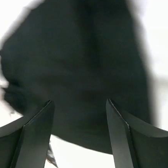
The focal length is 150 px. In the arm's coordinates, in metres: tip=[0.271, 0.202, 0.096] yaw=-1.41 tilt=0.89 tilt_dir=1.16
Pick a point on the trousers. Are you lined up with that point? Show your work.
Trousers: pixel (77, 55)
Going straight down, the gripper lands at: (115, 84)
Gap right in the picture: about -0.054 m
Gap up in the picture: about 0.029 m
Picture right, in the arm's axes = (cos(yaw), sin(yaw)) = (cos(-1.41), sin(-1.41)) = (0.160, -0.987)
Picture up, in the arm's axes = (-sin(yaw), cos(yaw)) = (0.987, 0.160)
Move = gap right * picture right + gap up * picture up = -0.054 * (0.160, -0.987) + 0.029 * (0.987, 0.160) = (0.020, 0.058) m
Goal = tip + move = (0.271, 0.202) + (0.020, 0.058) = (0.291, 0.260) m
Distance to move = sqrt(0.020^2 + 0.058^2) = 0.061 m
Lined up (within 0.02 m)? 0.061 >= 0.02, so no
